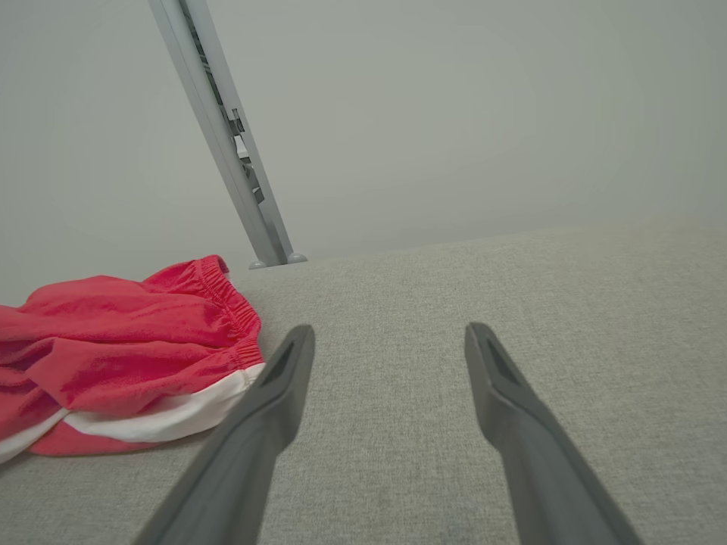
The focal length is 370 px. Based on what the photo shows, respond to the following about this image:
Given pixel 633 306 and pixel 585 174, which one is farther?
pixel 585 174

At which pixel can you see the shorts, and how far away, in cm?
(97, 355), 21.8 cm

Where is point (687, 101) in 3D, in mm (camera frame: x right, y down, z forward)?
(469, -247, 501)

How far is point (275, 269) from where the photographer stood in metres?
0.415

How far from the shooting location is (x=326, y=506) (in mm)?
163

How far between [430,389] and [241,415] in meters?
0.149

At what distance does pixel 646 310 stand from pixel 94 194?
816mm

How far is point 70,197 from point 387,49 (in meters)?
0.611

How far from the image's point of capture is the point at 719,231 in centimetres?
29.8

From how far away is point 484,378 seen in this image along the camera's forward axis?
0.086 meters

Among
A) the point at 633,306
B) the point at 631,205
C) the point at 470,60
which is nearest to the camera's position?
the point at 633,306

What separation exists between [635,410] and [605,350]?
43 millimetres

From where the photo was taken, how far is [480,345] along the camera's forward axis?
0.094 meters

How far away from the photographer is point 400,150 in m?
0.601

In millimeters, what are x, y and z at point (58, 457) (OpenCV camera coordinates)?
(-178, 108, 221)

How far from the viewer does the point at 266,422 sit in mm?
74

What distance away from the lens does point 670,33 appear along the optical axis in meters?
0.463

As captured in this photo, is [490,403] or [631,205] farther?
[631,205]
